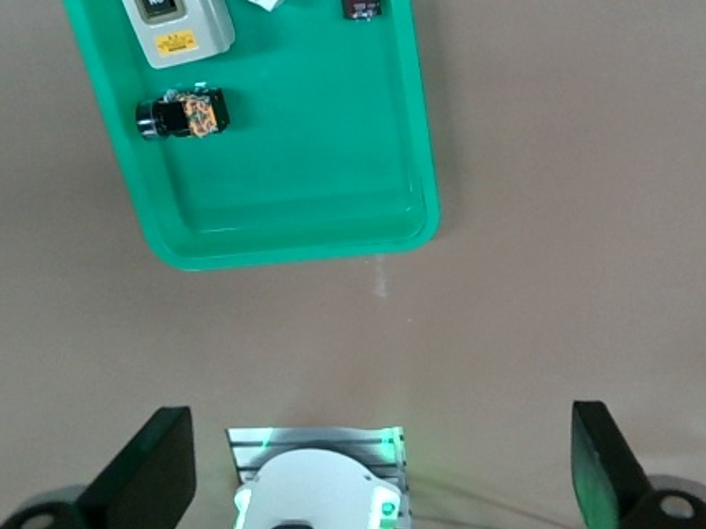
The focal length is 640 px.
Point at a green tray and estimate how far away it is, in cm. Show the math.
Location: (391, 101)
Endpoints: (91, 83), (416, 34)
Span in the image = sqrt((416 - 91)^2 + (83 - 34)^2) = 329 px
Physical span: about 26.3 cm
Distance from the camera = focal length * physical span / span in the image = 640 * 26.3 / 329 = 51.2 cm
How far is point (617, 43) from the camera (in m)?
0.512
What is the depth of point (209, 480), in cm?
73.3
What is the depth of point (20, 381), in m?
0.680
